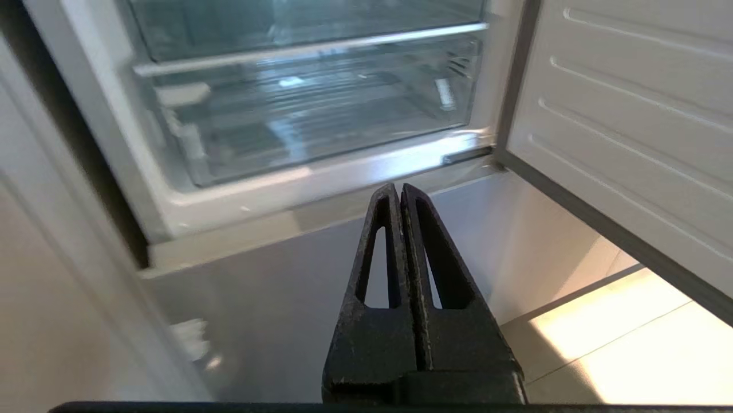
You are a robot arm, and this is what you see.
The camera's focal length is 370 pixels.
From where the picture was taken, the bottom panel at 298,275 is about 551 millimeters away.
In camera coordinates, the spot at pixel 507,41 has a depth of 543 millimeters.
The bottom panel at 298,275 and the spot at pixel 301,345 are 176 millimeters apart.
